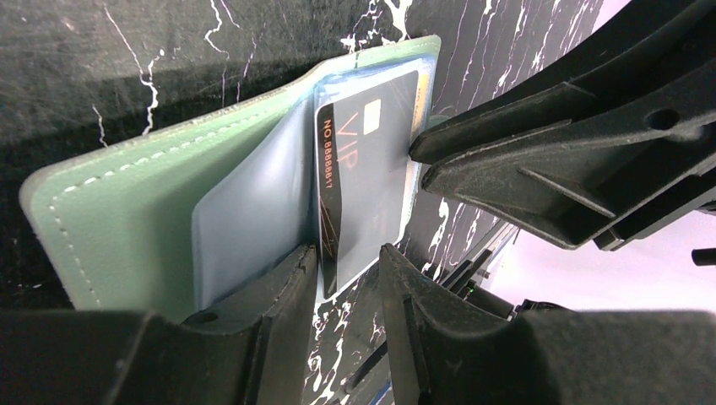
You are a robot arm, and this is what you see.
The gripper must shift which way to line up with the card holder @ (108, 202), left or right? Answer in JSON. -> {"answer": "left"}
